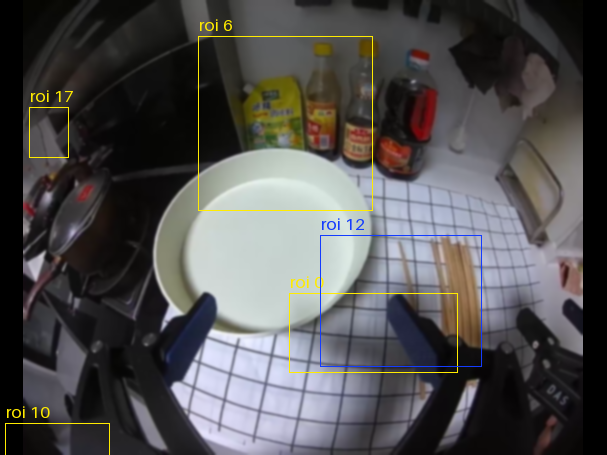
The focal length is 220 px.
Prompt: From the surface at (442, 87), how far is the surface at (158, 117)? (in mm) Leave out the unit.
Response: 604

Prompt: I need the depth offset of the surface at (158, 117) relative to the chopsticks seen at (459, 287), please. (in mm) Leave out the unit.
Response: 86

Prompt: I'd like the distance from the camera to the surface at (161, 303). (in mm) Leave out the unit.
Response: 274

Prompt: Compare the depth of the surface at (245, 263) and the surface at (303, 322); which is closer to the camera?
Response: surface at (303, 322)

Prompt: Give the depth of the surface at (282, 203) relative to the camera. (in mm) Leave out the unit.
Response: 337

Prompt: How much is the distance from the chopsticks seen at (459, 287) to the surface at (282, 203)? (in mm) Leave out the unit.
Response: 312

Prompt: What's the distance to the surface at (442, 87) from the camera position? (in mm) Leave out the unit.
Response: 281

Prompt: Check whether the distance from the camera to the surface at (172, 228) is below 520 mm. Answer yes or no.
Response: Yes

